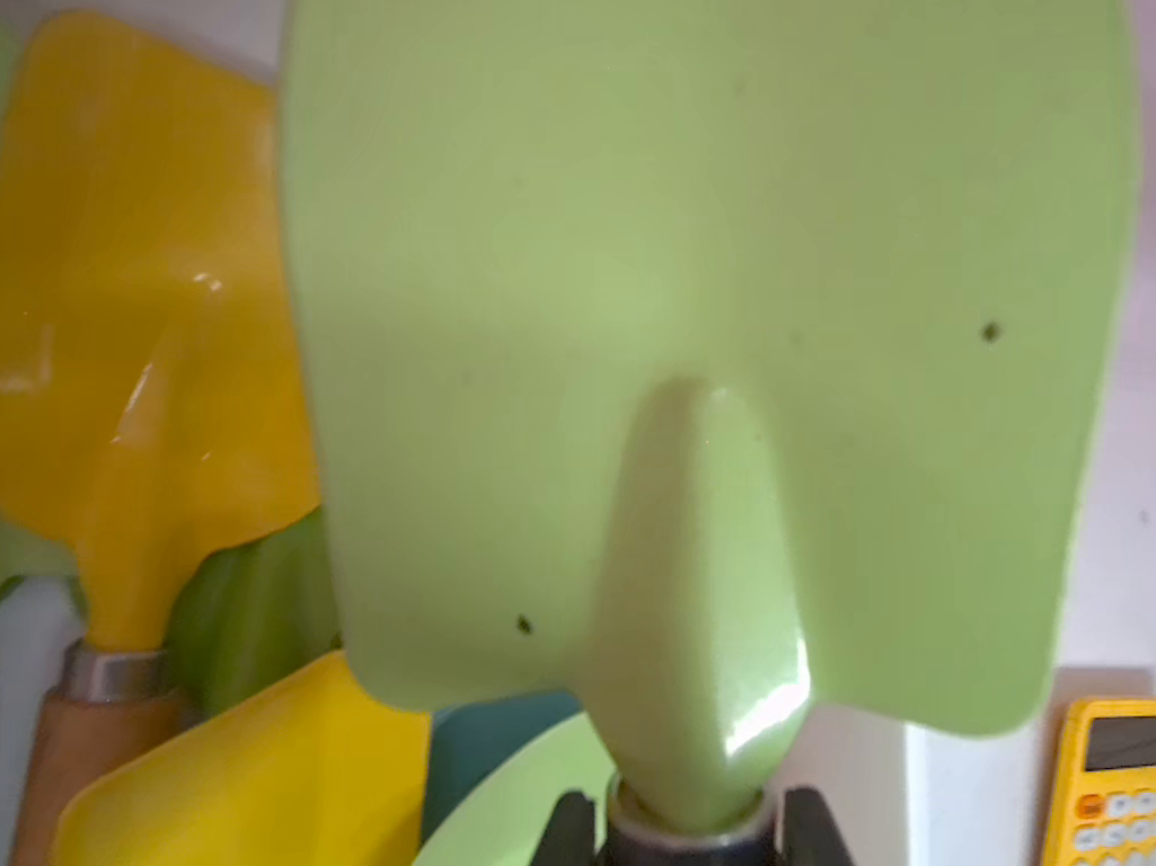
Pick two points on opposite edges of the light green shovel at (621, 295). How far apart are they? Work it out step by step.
Physical size ~ 6.3 cm
Edges: (292, 295), (1121, 295)
Size in pixels = 1121 - 292 = 829 px
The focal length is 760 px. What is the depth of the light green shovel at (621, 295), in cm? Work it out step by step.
Depth = focal length * physical size / size in pixels = 760 * 6.3 / 829 = 5.8 cm
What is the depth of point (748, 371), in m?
0.061
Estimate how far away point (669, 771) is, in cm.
6.8
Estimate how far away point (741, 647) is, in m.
0.066
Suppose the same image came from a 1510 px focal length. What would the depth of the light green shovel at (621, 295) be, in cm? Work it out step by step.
Depth = focal length * physical size / size in pixels = 1510 * 6.3 / 829 = 11.5 cm
